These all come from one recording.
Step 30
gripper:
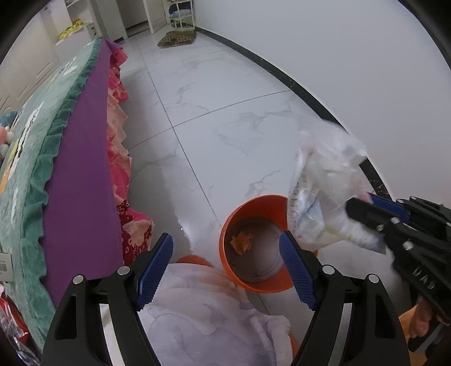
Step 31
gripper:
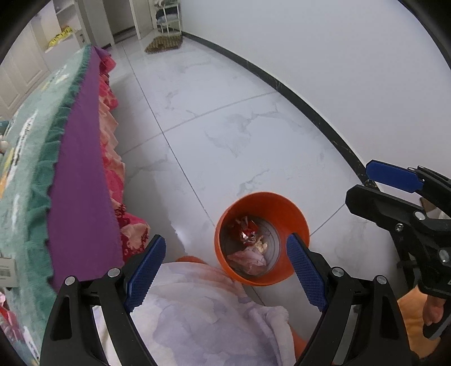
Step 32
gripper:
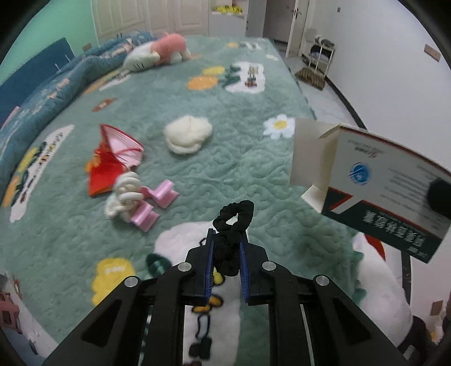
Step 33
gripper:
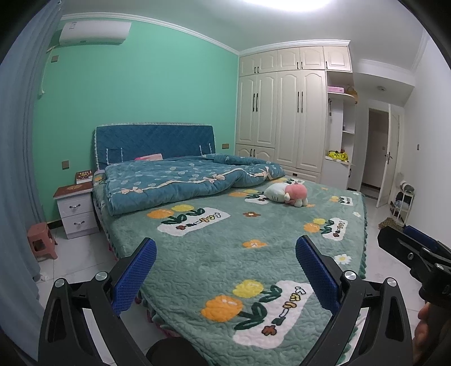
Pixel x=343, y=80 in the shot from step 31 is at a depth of 53.8 cm.
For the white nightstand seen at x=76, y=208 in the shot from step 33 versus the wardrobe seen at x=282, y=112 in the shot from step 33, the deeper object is the wardrobe.
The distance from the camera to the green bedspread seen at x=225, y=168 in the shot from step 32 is 23.8 cm.
